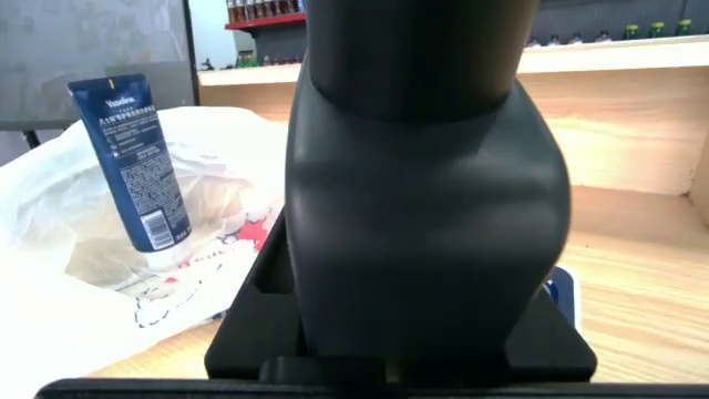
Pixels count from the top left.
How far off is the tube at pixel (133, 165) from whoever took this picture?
13.0 inches.

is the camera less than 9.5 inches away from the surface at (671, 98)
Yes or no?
No.

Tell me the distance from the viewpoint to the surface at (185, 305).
10.9 inches.

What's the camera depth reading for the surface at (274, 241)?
3.8 inches.

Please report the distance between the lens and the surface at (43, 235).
14.3 inches.

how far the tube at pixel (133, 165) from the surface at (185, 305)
5.7 inches.

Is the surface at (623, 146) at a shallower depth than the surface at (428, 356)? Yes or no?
No.

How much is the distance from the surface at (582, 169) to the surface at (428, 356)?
18.8 inches.

